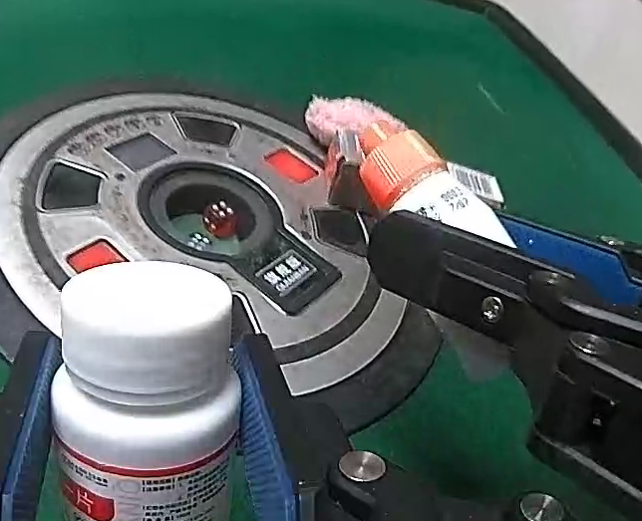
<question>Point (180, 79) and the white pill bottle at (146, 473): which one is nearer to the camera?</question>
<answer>the white pill bottle at (146, 473)</answer>
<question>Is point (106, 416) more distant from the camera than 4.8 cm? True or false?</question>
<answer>true</answer>
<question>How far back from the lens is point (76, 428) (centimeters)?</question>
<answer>9 cm</answer>
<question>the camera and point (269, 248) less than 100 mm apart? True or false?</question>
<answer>false</answer>
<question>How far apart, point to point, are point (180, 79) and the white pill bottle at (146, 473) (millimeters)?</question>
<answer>291 mm</answer>
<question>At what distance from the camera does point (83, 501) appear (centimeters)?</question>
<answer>10 cm</answer>
